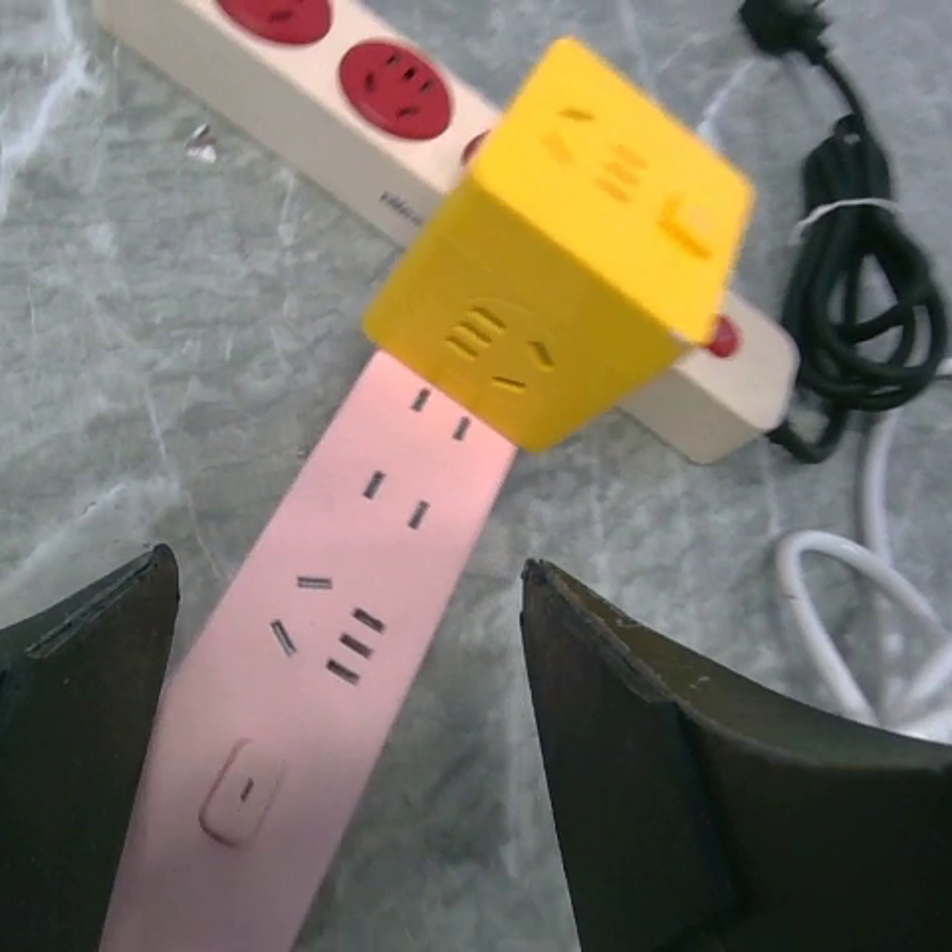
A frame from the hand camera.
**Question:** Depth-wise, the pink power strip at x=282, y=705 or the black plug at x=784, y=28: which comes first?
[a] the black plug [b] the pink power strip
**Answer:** b

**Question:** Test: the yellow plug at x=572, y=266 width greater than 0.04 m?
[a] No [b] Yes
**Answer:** b

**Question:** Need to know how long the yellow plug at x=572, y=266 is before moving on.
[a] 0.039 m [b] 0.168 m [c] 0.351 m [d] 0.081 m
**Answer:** d

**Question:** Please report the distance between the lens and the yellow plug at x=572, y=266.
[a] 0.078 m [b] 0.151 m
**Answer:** b

